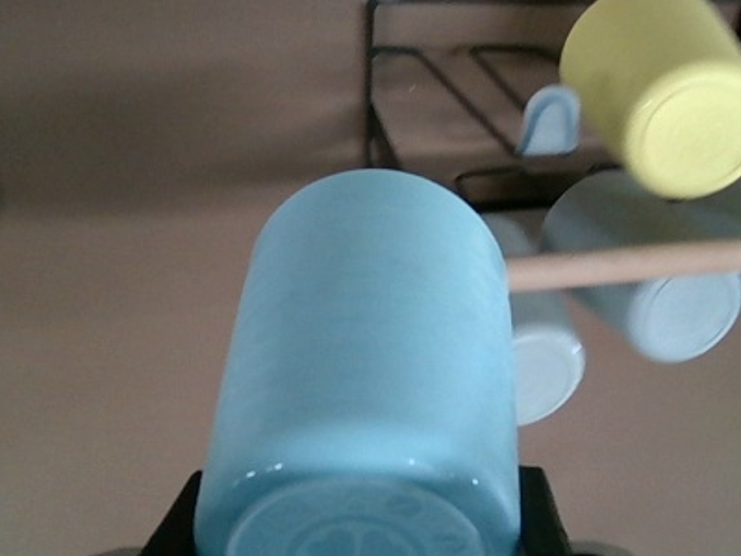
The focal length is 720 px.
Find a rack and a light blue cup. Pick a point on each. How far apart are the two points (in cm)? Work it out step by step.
Rack: pixel (480, 52), depth ≈ 40.4 cm
Light blue cup: pixel (358, 516), depth ≈ 11.8 cm
Difference in the image plane ≈ 15.3 cm
Depth difference = 40.4 − 11.8 = 28.6 cm
Straight-line distance = √(difference in the image plane² + depth difference²) = √(15.3² + 28.6²) = 32.4 cm
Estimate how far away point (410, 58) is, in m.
0.40
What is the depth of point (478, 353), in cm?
14.3
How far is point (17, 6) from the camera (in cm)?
34.2
